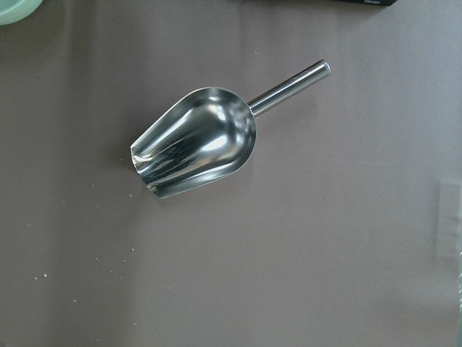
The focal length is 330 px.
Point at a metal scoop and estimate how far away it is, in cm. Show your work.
Location: (198, 144)
Endpoints: (205, 87), (253, 144)
Size in the image = √((253 - 205)² + (144 - 87)²) = 75 px
Actual size ≈ 8.0 cm
Distance = focal length · actual size / size in the image = 330 · 8.0 / 75 = 35.2 cm
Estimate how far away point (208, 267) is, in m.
0.396
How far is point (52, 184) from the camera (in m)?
0.380
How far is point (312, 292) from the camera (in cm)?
40.7
